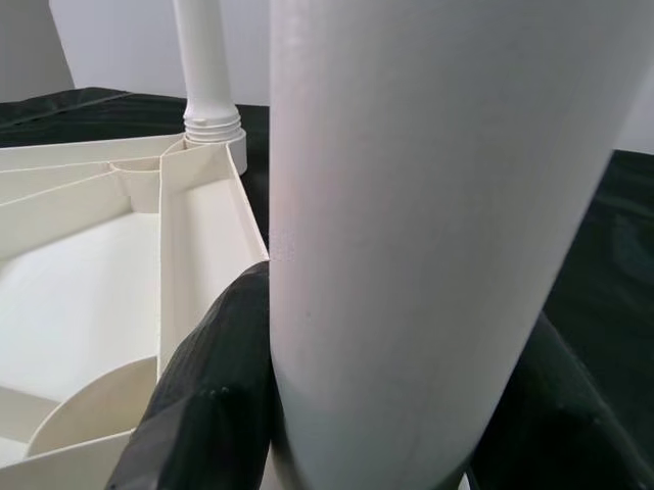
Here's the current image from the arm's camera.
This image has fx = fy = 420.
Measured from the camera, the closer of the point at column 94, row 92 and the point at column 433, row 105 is the point at column 433, row 105.
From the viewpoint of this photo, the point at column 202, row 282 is 0.26 m away.
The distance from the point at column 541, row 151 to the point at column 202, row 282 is 0.24 m.
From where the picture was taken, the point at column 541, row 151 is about 0.05 m away.
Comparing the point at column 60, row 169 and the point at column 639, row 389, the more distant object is the point at column 60, row 169.
